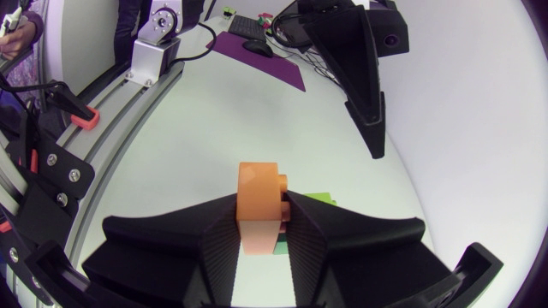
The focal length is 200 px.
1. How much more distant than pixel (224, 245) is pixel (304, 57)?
88.4 cm.
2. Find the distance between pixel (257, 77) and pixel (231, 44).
19.9 cm.
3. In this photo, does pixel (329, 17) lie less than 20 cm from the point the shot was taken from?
Yep.
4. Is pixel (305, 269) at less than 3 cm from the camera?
Nope.
